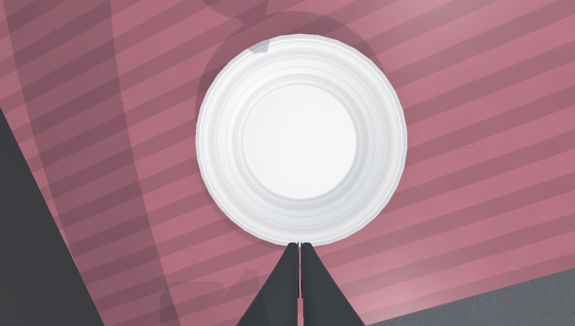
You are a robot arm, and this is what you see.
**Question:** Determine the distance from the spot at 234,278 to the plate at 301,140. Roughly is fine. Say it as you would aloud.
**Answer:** fifteen centimetres

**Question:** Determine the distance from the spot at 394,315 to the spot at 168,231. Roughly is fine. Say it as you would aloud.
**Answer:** twenty-three centimetres

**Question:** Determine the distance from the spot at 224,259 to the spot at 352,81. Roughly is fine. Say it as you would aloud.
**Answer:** twenty centimetres

